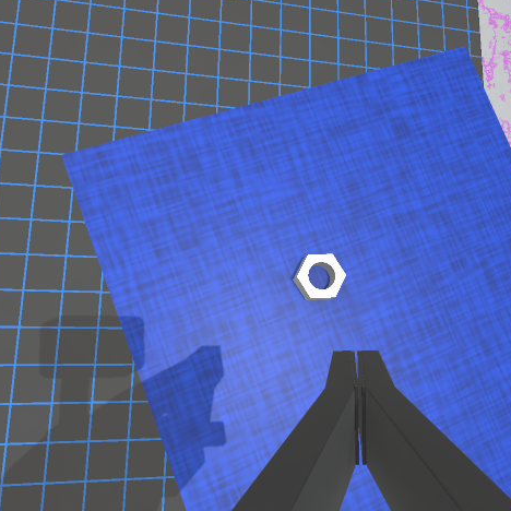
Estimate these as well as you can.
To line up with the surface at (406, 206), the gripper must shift right.
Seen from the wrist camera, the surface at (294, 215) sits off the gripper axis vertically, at 1.1 centimeters up.
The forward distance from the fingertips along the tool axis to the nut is 24.8 centimeters.
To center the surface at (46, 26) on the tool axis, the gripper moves 22.1 centimeters left and 15.2 centimeters up.
